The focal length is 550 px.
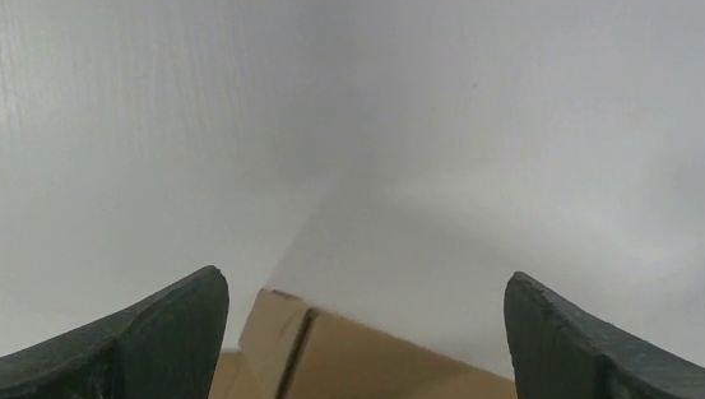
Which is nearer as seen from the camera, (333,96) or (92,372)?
(92,372)

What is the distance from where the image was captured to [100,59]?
268mm

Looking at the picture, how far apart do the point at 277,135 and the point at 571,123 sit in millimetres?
179

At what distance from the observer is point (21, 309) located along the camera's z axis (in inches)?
10.15

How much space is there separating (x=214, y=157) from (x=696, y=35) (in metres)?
0.32

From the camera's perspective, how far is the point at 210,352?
0.14 metres

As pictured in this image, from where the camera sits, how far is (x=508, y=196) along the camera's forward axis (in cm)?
31.9

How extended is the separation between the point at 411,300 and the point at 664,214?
0.18 m

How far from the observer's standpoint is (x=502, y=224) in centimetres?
31.8

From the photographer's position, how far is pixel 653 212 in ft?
1.13

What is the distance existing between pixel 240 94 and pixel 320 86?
42 millimetres

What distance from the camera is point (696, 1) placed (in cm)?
35.7

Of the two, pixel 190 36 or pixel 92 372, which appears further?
pixel 190 36

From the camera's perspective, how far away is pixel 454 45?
31.3 centimetres

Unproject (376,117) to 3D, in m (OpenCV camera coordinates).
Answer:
(0.014, -0.044, 0.301)

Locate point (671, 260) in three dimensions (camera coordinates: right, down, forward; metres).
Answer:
(0.210, 0.040, 0.347)

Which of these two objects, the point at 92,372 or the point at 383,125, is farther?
the point at 383,125
